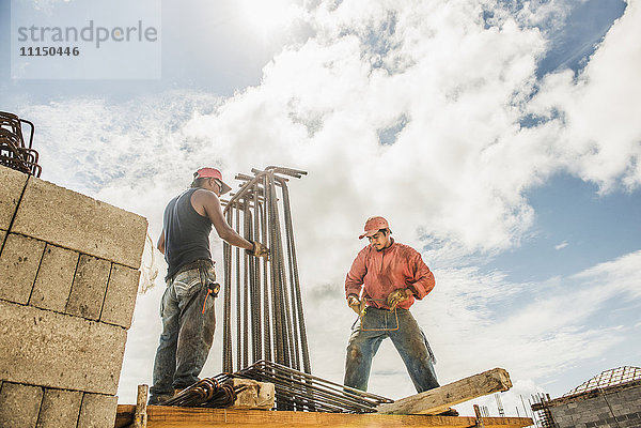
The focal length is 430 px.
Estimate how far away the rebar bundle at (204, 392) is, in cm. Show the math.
Opposite edges: (163, 405), (245, 388)
Actual size ≈ 41.6 cm
Size in the image = √((245 - 163)² + (405 - 388)²) = 84 px
Distance = focal length · actual size / size in the image = 430 · 41.6 / 84 = 213.0 cm
